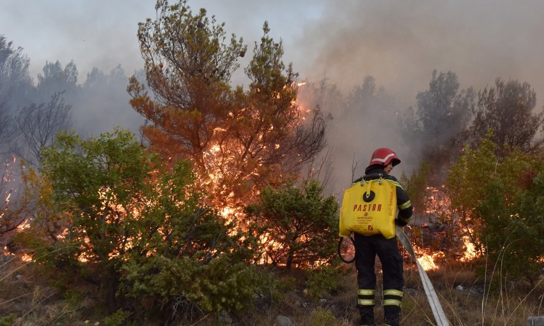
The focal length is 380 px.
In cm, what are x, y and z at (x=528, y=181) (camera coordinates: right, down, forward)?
(602, 44, 895)

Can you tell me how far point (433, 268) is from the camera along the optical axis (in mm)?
7671

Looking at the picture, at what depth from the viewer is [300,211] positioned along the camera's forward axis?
5.82 metres

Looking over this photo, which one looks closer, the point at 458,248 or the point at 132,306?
the point at 132,306

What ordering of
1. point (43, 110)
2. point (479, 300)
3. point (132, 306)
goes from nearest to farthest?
point (132, 306)
point (479, 300)
point (43, 110)

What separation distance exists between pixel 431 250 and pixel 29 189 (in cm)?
898

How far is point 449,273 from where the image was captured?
6.99 metres

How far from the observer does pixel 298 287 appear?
596cm

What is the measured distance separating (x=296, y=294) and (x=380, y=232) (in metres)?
2.02

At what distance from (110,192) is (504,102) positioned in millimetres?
23368

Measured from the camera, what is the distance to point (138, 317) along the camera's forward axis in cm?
360

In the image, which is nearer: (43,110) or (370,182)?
(370,182)

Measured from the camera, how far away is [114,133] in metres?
4.04

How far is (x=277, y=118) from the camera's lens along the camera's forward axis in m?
10.4

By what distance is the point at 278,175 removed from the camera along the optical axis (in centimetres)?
1072

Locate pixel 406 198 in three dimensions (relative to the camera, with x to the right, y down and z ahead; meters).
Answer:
(1.48, 0.39, 4.19)

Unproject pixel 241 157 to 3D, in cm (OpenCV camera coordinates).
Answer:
(-80, -13, 1010)

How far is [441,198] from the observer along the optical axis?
42.8ft

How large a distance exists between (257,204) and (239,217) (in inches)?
30.3

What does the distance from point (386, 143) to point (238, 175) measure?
86.5 feet

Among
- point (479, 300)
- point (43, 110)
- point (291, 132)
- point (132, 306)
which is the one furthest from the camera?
point (43, 110)

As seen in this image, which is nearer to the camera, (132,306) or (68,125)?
(132,306)

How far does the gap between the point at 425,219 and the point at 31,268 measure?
11.8 m
